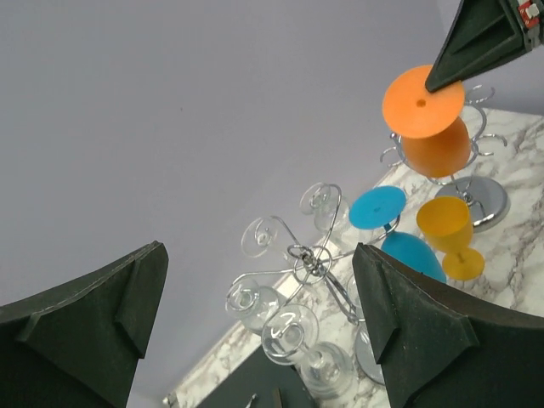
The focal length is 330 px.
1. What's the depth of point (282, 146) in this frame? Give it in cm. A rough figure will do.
77
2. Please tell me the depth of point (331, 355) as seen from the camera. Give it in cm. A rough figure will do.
44
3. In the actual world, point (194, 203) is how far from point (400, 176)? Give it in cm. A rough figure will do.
55
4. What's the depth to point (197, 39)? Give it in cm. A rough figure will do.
60
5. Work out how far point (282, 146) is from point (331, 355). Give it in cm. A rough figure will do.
47
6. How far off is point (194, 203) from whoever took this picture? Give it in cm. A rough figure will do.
72
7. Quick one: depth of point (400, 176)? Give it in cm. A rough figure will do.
90
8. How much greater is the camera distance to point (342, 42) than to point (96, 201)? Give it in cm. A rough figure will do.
11
